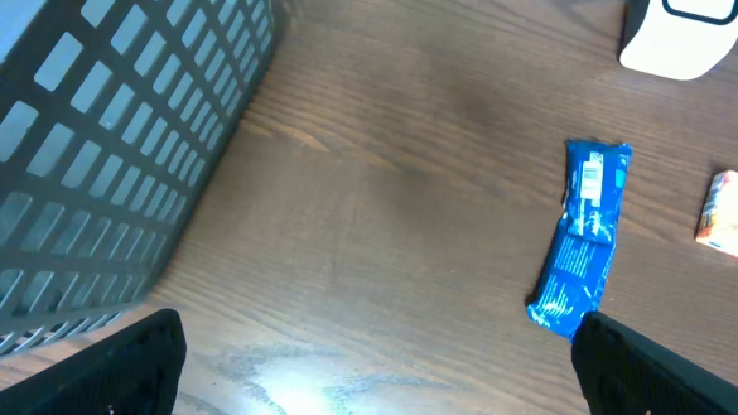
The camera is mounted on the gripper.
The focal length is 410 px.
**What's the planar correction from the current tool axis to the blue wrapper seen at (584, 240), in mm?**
right 192mm, down 136mm

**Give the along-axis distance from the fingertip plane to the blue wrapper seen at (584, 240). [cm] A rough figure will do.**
25cm

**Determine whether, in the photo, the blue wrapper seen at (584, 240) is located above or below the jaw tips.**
above

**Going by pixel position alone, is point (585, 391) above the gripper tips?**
no

